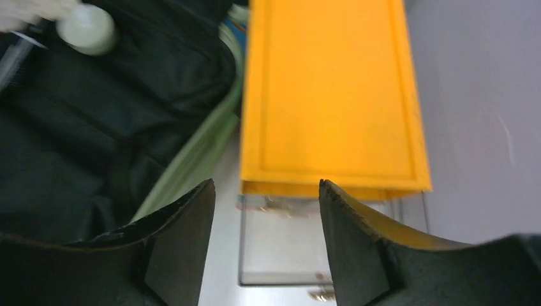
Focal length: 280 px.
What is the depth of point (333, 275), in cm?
12.1
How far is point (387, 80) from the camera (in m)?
0.26
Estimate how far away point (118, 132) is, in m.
0.43
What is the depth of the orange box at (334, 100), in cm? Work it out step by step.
Actual size ~ 16.2 cm
Edge pixels: (244, 100), (418, 100)
Apparent size = 418 - 244 = 174 px
Depth = focal length * actual size / apparent size = 280 * 16.2 / 174 = 26.1 cm
